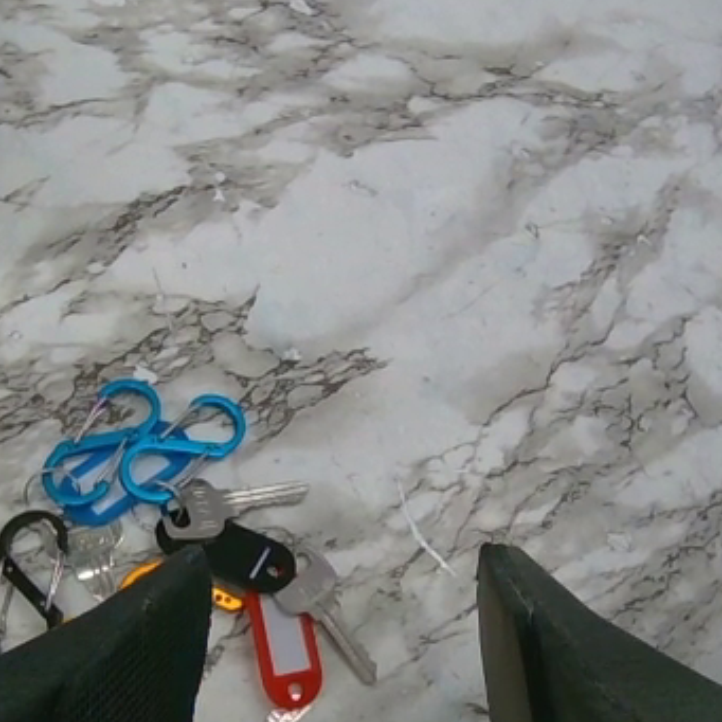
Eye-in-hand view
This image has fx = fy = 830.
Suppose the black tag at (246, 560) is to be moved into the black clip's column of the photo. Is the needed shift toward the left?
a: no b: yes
b

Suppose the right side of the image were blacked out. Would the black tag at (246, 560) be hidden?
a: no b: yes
a

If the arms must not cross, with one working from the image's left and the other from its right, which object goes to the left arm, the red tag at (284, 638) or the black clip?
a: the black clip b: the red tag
a

